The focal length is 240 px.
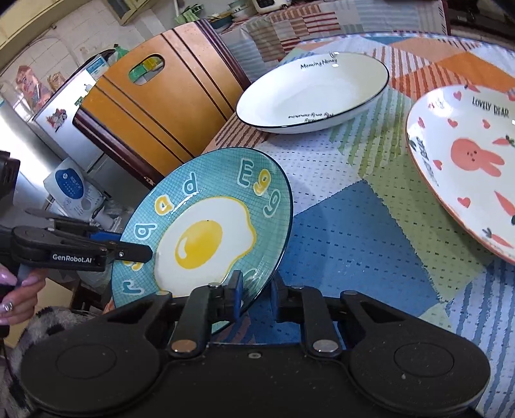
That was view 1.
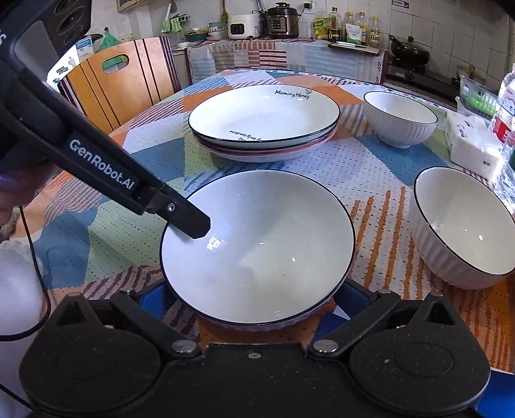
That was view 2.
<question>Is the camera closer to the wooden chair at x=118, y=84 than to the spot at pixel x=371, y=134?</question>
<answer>No.</answer>
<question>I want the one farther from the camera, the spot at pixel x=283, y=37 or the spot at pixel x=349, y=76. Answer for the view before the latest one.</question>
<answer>The farther one is the spot at pixel x=283, y=37.</answer>
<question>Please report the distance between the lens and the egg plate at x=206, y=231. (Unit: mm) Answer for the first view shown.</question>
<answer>Its depth is about 213 mm.</answer>
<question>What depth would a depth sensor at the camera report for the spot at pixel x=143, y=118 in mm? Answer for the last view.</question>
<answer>464 mm from the camera.</answer>
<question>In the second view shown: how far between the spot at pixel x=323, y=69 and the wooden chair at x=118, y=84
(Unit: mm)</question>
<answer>approx 1082 mm</answer>
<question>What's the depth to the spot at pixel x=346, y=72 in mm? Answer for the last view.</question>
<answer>It's roughly 1070 mm from the lens.</answer>
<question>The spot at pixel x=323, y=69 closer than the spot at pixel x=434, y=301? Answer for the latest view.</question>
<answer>No.</answer>
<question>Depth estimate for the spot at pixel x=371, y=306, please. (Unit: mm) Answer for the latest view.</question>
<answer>Around 76 mm.</answer>
